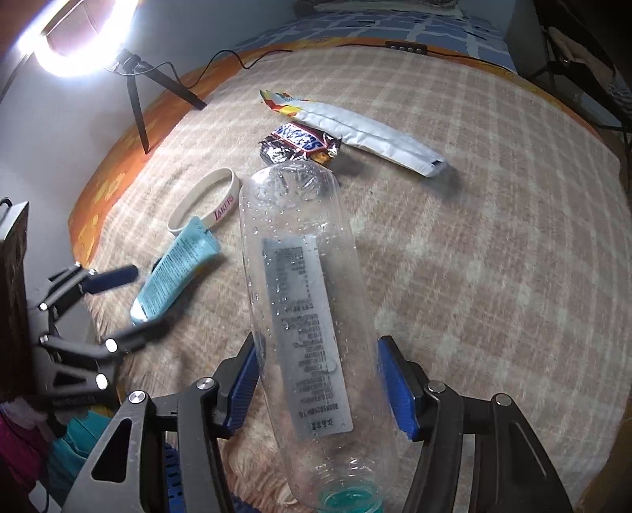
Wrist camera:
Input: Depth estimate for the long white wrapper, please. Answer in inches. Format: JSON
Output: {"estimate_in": 6.2}
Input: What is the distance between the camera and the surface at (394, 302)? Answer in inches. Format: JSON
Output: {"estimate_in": 5.1}
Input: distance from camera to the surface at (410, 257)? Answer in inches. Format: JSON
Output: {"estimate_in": 5.4}
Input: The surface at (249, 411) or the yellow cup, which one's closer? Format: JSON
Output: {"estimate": null}
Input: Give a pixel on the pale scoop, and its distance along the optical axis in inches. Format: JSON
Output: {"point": null, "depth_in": null}
